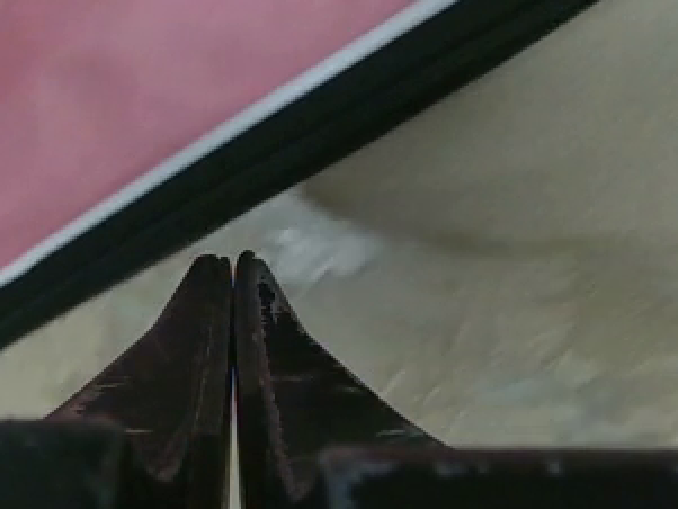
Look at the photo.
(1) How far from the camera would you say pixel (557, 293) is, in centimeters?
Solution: 16.0 centimeters
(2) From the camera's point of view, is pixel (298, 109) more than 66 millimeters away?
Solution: yes
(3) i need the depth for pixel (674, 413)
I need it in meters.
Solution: 0.164 meters
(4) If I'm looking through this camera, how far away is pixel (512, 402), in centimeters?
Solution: 17.2 centimeters
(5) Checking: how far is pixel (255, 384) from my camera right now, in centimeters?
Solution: 9.1 centimeters
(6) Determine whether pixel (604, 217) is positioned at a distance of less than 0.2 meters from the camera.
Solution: yes
